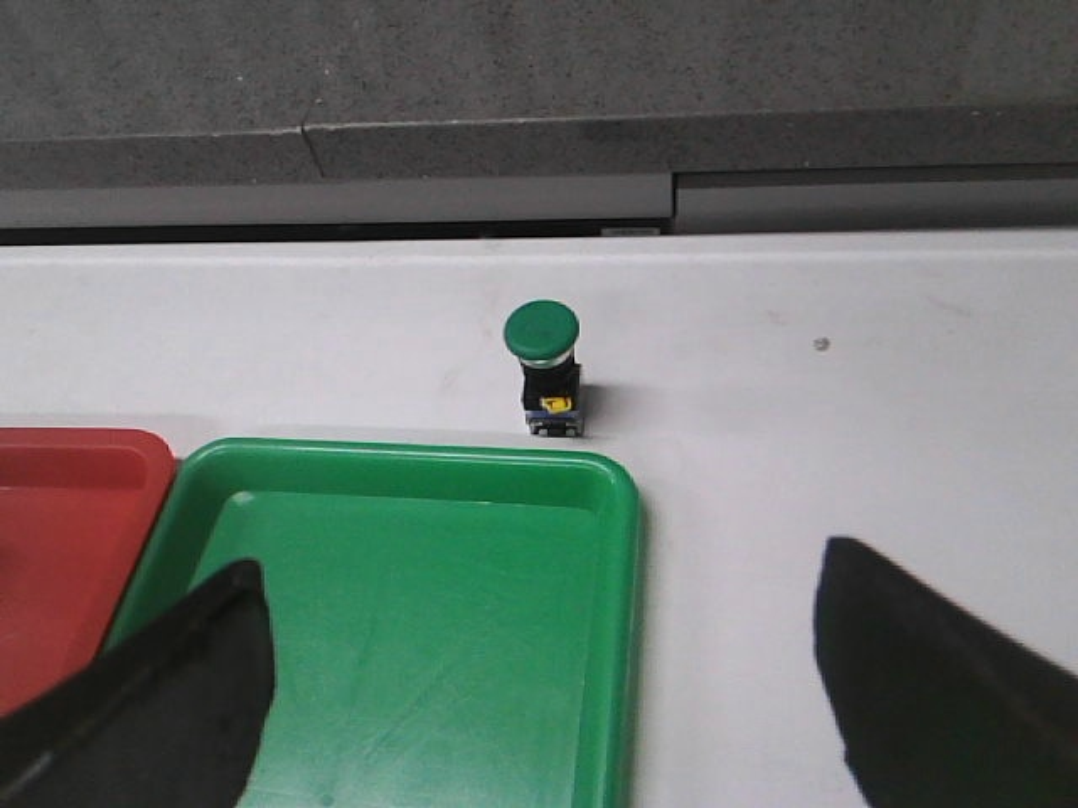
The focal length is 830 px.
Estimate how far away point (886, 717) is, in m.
0.096
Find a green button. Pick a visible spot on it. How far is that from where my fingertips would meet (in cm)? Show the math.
Where the fingertips would meet: pixel (554, 612), depth ≈ 11.7 cm
Green button: pixel (544, 327), depth ≈ 41.2 cm
Forward = object depth − fingertip depth = 41.2 − 11.7 = 29.5 cm
Right of the fingertips ≈ 0.3 cm
Down from the fingertips ≈ -6.0 cm
Distance = √(forward² + right² + down²) = √(29.5² + 0.3² + (-6.0)²) = 30.1 cm
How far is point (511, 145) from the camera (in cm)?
49.8
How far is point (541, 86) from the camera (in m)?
0.505
